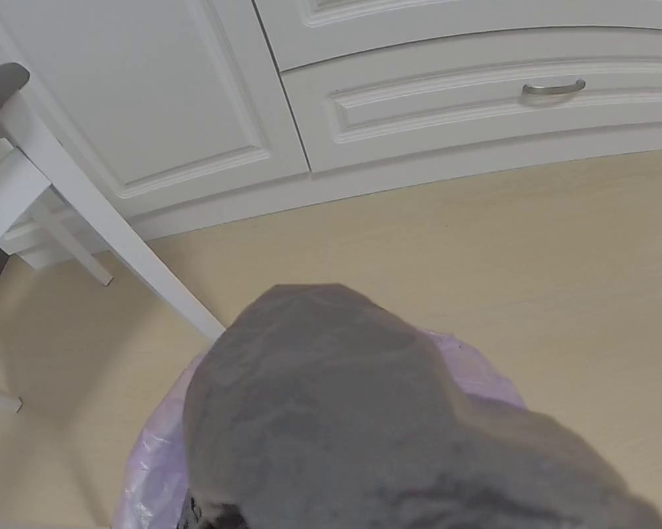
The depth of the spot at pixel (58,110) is 40 centimetres.
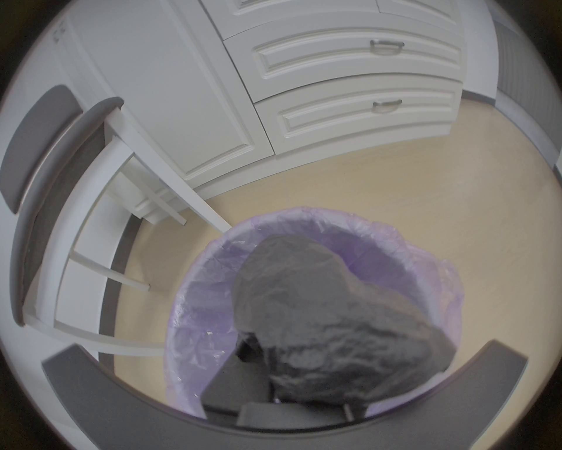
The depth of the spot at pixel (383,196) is 37 centimetres.
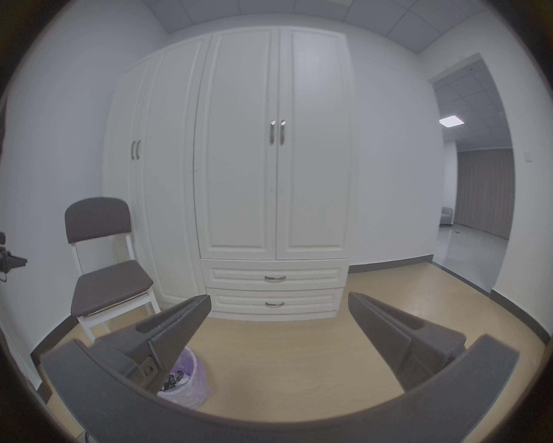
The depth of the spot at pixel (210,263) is 73 centimetres.
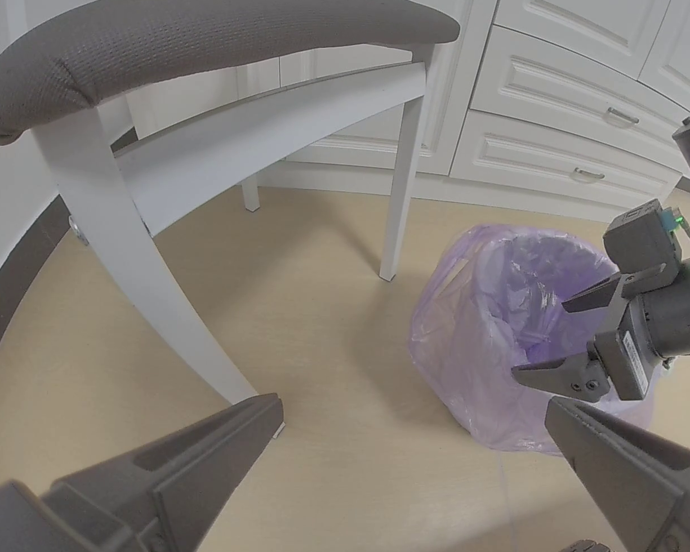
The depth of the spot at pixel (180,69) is 8 centimetres.
